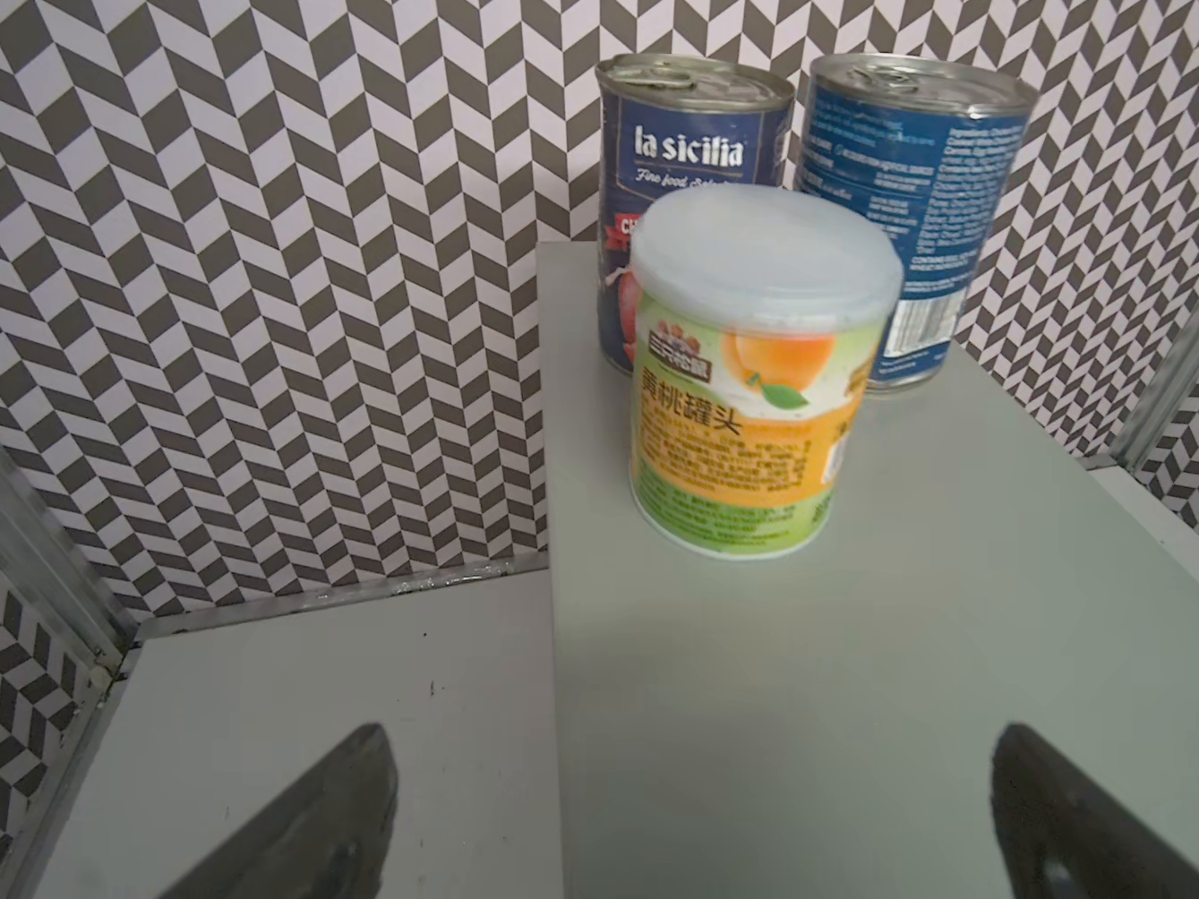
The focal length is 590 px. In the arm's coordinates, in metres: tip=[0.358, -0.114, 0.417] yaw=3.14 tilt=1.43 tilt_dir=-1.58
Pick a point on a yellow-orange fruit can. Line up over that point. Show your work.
Yellow-orange fruit can: at (740, 401)
Going straight down, the gripper lands: below the image
Offset right in the image ~ 0.017 m
Offset up in the image ~ 0.083 m
Image right, in the arm's axes = (cos(yaw), sin(yaw)) = (cos(3.14), sin(3.14)) = (-1.000, 0.002)
Image up, in the arm's axes = (-sin(yaw), cos(yaw)) = (-0.002, -1.000)
Move = offset right * image right + offset up * image up = 0.017 * (-1.000, 0.002) + 0.083 * (-0.002, -1.000) = (-0.017, -0.083) m
Target = tip + move = (0.358, -0.114) + (-0.017, -0.083) = (0.341, -0.197) m
Distance to move = sqrt((-0.017)**2 + (-0.083)**2) = 0.085 m
Lined up to begin with (within 0.02 m)? 0.085 >= 0.02, so no
